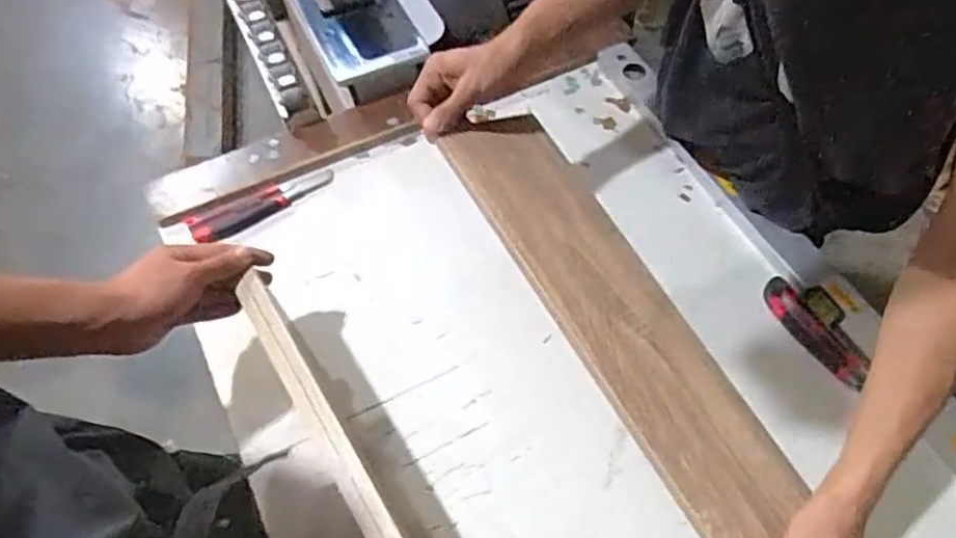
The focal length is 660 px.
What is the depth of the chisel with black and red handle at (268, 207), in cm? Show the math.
Opposite edges: (192, 237), (334, 174)
Physical span ≈ 19.9 cm
Span in the image = √((334 − 192)² + (237 − 174)²) = 155 px
Distance from the camera = focal length × physical span / span in the image = 660 × 19.9 / 155 = 84.7 cm
